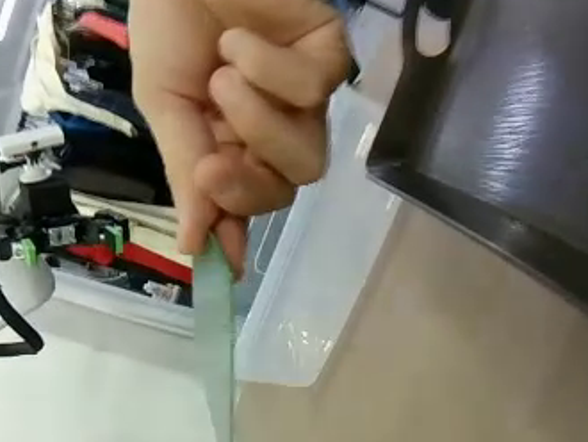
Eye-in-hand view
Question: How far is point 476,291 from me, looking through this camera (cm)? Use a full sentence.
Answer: In this image, the depth of point 476,291 is roughly 44.2 cm.

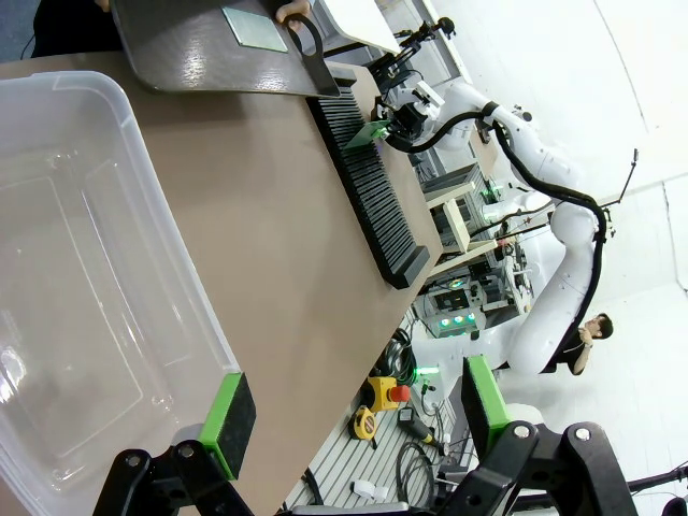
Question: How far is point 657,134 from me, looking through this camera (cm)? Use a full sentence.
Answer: In this image, the depth of point 657,134 is roughly 241.0 cm.

